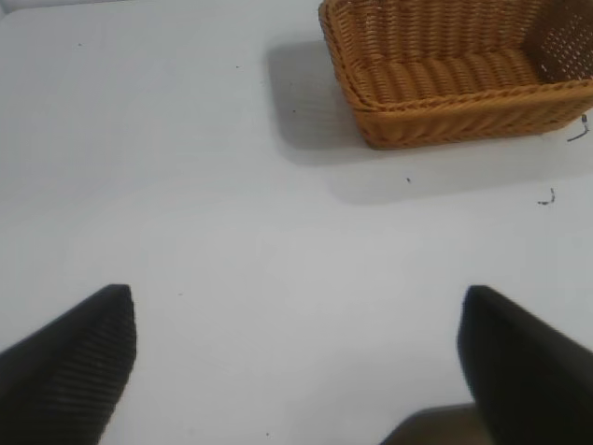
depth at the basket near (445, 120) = 15 in
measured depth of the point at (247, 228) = 16 in
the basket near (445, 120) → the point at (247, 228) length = 7 in
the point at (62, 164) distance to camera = 18 in
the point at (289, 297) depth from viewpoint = 14 in
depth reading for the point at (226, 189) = 17 in
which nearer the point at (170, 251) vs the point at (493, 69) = The point at (170, 251)
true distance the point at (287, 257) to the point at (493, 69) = 12 in
